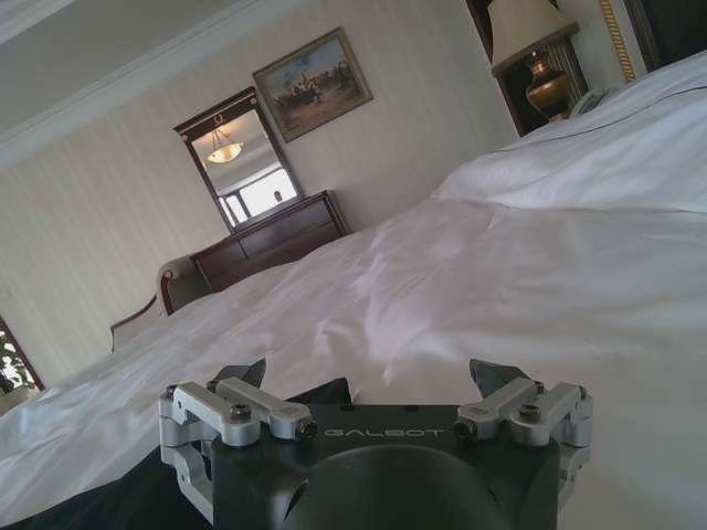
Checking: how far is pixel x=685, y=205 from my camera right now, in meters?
0.348 m.
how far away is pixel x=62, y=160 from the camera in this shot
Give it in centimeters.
360.8 cm.
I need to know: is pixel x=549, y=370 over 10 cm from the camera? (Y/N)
Y.
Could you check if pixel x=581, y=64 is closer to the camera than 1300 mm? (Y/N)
N.
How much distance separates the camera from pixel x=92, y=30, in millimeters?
2791 mm.
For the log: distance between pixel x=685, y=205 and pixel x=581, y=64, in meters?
2.284 m.
